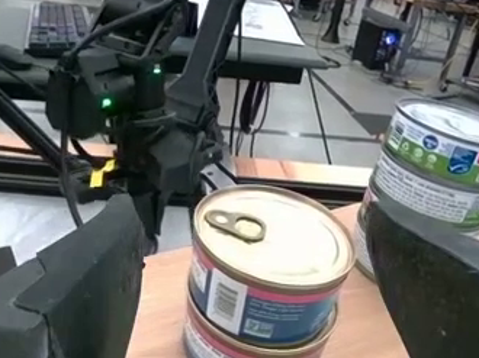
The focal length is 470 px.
what side of the top tin at <266, 231> is the gripper on, horizontally speaking, in this image? -> left
which way does the green-labelled tin at <453, 142> move in the image to get to the blue-and-red-labelled tin at <273, 260>, up or down? -> down
which way does the green-labelled tin at <453, 142> move in the image to get to the top tin at <266, 231>, up or down? -> down
For the blue-and-red-labelled tin at <273, 260>, the stationary target, which direction must the green-labelled tin at <453, 142> be moved horizontally in the image? -> left
